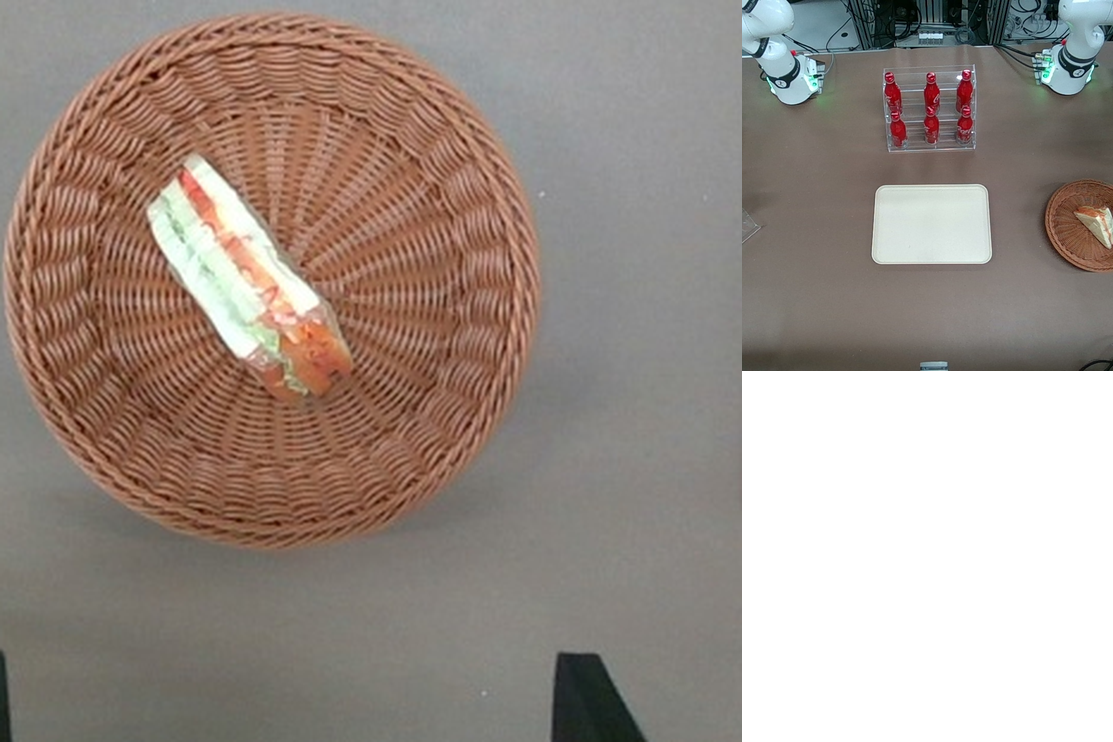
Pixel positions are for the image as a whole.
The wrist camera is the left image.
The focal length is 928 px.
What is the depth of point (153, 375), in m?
0.557
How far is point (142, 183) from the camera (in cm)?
53.8
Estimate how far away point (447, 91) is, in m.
0.493
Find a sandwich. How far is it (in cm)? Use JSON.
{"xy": [246, 277], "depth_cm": 45.0}
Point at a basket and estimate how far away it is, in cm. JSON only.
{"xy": [420, 406], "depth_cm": 55.9}
